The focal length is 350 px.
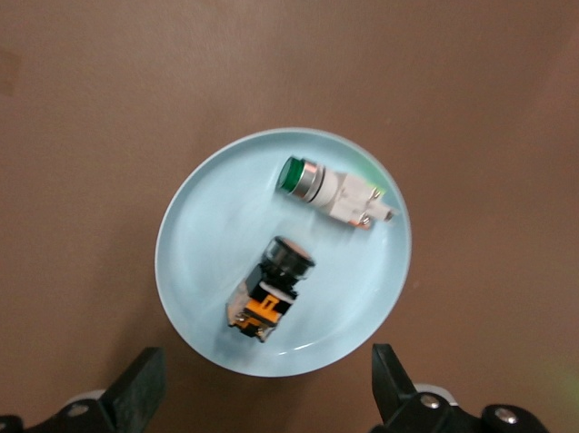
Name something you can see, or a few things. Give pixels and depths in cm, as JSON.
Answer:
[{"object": "orange switch", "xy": [271, 291], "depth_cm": 23.1}, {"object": "light blue plate", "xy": [200, 243], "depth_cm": 24.7}, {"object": "white-and-green component", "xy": [335, 191], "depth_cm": 23.2}]

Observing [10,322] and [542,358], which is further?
[542,358]

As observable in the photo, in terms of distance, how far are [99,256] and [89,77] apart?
0.372 feet

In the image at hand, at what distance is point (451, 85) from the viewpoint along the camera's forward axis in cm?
26.8

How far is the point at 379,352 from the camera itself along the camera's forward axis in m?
0.137

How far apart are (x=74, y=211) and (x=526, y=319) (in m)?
0.401

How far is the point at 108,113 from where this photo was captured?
21.9 centimetres

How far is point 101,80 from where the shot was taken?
0.214 meters

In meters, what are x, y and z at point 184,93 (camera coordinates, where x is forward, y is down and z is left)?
(0.227, -0.079, 0.068)

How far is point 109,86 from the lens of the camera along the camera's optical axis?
0.216 meters

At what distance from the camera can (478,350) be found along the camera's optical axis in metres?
0.333

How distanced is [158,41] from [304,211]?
0.145m

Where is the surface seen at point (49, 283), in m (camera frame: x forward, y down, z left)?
(0.232, 0.044, 0.158)

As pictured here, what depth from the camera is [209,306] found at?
10.15 inches

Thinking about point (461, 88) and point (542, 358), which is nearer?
point (461, 88)

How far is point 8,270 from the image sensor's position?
0.224 metres

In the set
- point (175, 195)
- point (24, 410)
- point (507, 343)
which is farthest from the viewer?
point (507, 343)

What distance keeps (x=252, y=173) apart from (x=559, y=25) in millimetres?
272
